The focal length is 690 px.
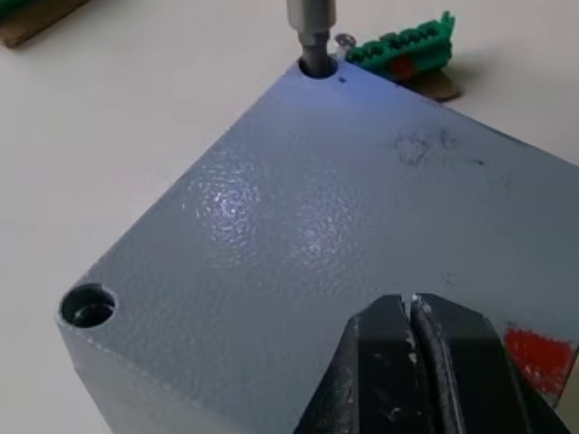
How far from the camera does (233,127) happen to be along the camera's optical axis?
13.0 cm

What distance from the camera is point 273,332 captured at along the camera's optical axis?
104 mm

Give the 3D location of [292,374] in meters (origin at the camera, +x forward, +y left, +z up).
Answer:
(0.099, -0.001, -0.023)

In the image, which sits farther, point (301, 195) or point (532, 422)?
point (301, 195)

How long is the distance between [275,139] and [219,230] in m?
0.023

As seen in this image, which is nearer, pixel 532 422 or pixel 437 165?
pixel 532 422

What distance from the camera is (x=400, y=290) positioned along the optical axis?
0.109 metres

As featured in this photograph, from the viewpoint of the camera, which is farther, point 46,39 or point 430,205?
point 46,39

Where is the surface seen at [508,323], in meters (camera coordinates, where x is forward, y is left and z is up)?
(0.105, -0.035, -0.017)

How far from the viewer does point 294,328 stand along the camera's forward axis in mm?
105

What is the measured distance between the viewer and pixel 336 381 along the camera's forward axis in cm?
7.9

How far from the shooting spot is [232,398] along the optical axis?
0.097 metres

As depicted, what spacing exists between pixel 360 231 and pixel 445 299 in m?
0.022

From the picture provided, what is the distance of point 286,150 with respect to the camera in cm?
12.8

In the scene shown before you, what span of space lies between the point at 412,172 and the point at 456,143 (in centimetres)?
1.2

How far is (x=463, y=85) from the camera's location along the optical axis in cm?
22.3

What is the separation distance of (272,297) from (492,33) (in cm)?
16.8

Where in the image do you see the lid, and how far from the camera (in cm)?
(359, 226), 11.8 cm
